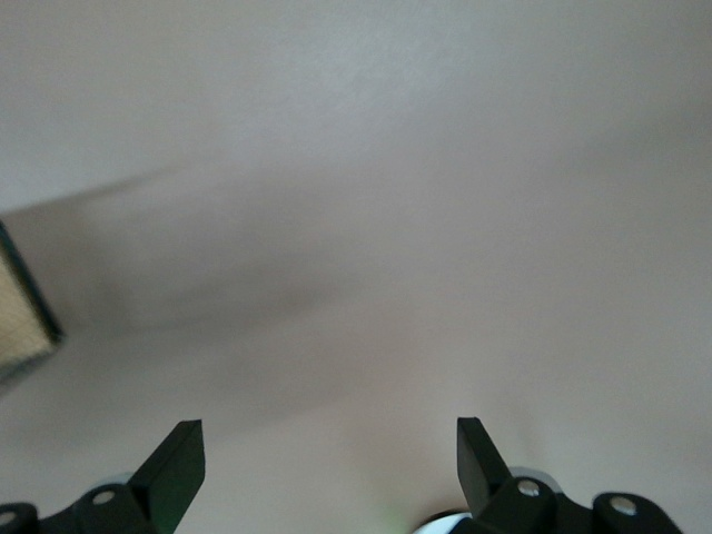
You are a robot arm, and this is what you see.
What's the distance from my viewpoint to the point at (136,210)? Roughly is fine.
about 0.48 metres
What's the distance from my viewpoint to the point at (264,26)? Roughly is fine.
about 0.44 metres
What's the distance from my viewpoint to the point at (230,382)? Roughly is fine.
about 0.55 metres
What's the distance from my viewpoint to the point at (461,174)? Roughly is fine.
about 0.50 metres
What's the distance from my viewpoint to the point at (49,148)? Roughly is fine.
about 0.45 metres
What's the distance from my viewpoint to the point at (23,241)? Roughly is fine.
about 0.48 metres
